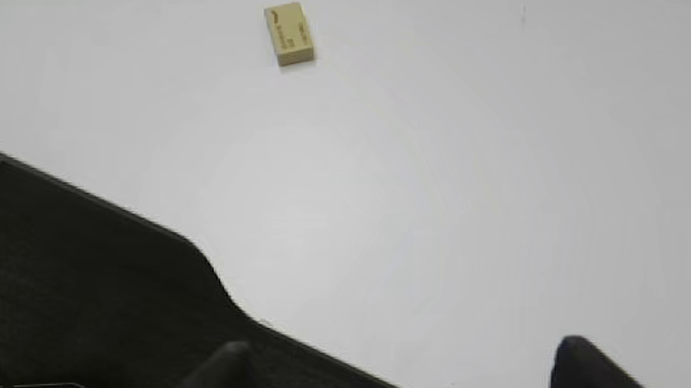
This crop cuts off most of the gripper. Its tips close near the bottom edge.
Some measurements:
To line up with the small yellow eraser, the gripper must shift left.
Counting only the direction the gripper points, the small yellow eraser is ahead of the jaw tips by 27.8 cm.
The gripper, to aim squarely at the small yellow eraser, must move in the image up.
